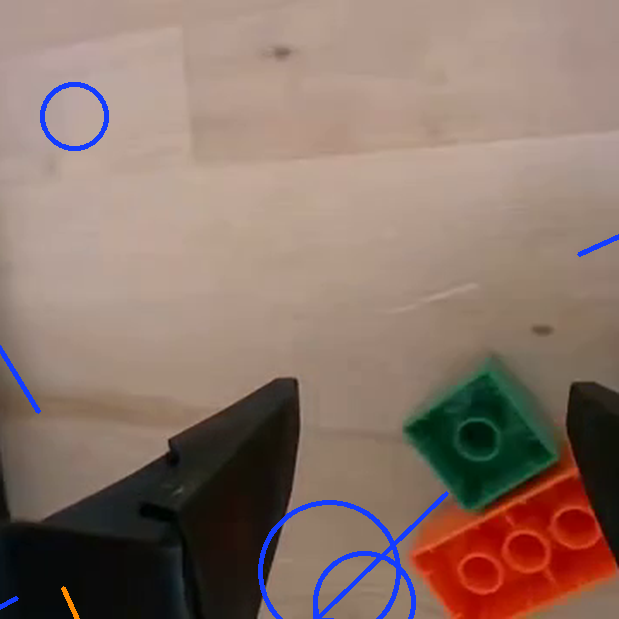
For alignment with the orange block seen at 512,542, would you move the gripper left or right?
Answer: Right.
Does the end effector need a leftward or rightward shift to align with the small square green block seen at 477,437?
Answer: Right.
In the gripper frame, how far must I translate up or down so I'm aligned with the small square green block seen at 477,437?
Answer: Down by 3.3 cm.
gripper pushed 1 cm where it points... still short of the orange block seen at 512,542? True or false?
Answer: True.
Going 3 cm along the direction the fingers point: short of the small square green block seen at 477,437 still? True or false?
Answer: True.
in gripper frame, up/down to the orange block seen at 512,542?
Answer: Down by 6.1 cm.
